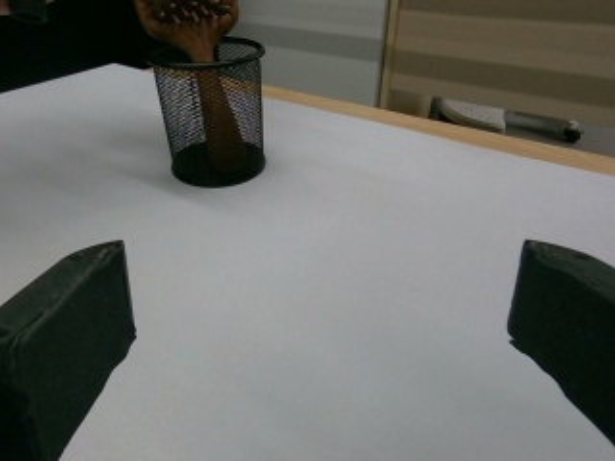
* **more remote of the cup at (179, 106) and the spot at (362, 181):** the spot at (362, 181)
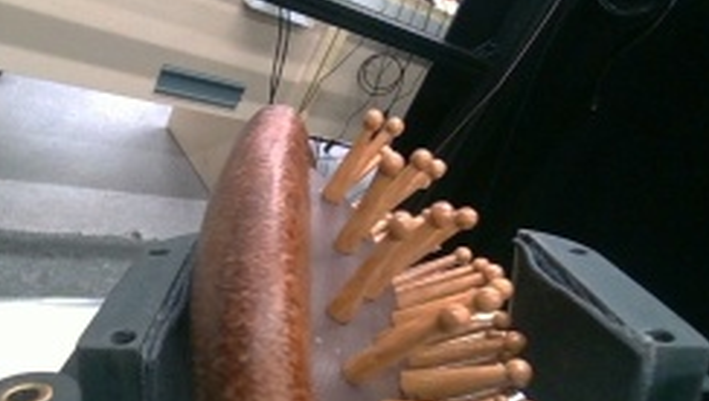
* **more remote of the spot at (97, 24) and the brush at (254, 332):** the spot at (97, 24)
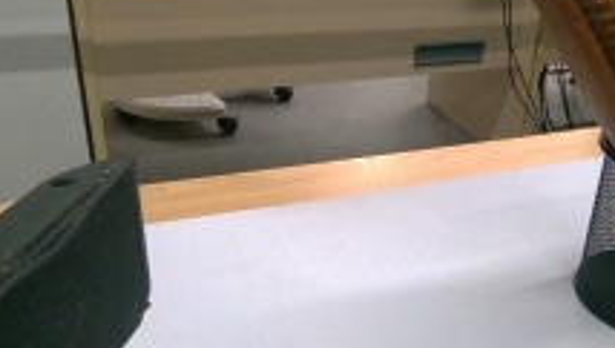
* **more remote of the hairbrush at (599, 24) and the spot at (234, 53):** the spot at (234, 53)
